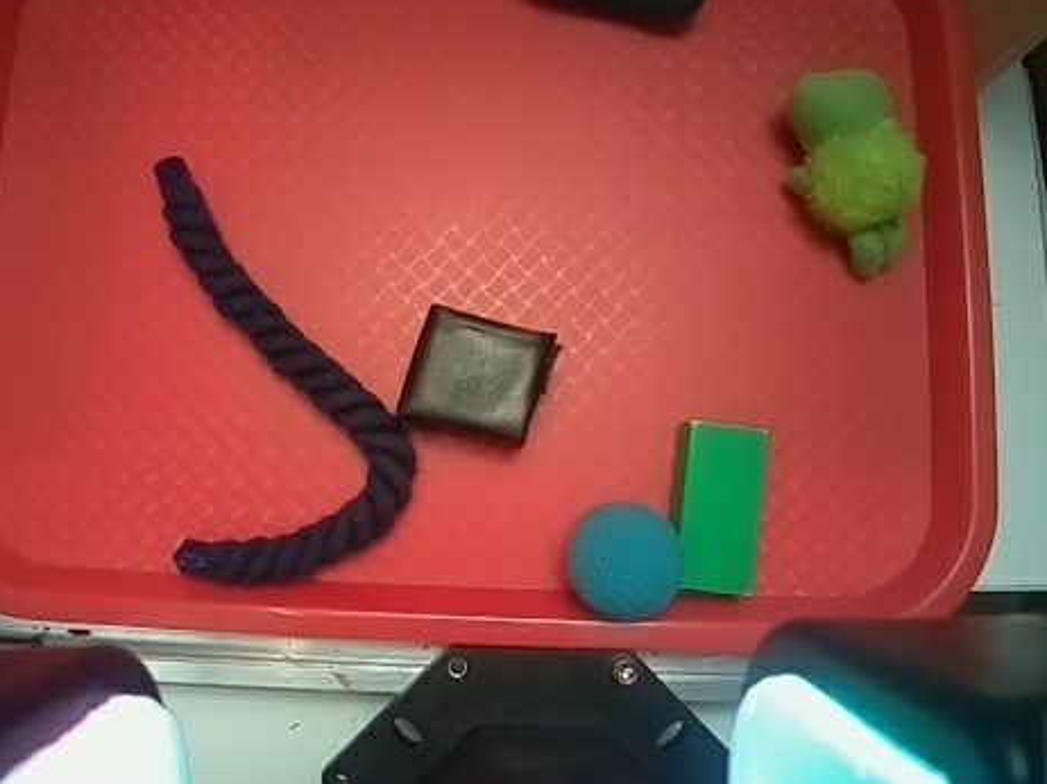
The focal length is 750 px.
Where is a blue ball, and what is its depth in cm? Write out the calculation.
Position in the image: (626, 554)
Edges: (626, 504), (626, 619)
Apparent size = 619 - 504 = 115 px
True size ≈ 3.9 cm
Depth = focal length · true size / apparent size = 750 · 3.9 / 115 = 25.4 cm
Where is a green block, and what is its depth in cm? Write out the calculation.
Position in the image: (721, 456)
Edges: (711, 592), (724, 428)
Apparent size = √((724 - 711)² + (592 - 428)²) = 165 px
True size ≈ 5.9 cm
Depth = focal length · true size / apparent size = 750 · 5.9 / 165 = 26.8 cm
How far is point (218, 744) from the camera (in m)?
0.273
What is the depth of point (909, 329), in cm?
28.4
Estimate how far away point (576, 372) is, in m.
0.285
